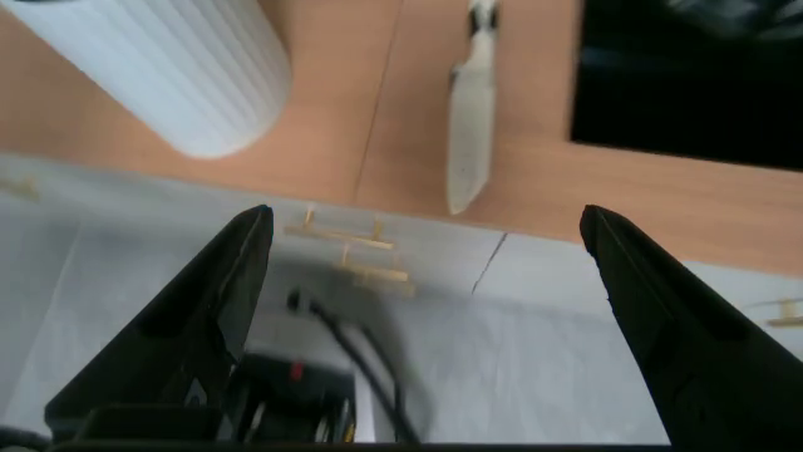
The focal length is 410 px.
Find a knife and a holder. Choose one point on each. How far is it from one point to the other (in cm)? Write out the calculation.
Knife: pixel (472, 118), depth ≈ 41.9 cm
Holder: pixel (176, 63), depth ≈ 31.5 cm
Difference across the image ≈ 24.8 cm
Depth difference = 41.9 − 31.5 = 10.4 cm
Distance = √(difference across the image² + depth difference²) = √(24.8² + 10.4²) = 26.9 cm
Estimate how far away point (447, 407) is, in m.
1.115
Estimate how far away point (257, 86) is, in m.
0.398
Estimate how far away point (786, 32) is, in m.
0.421
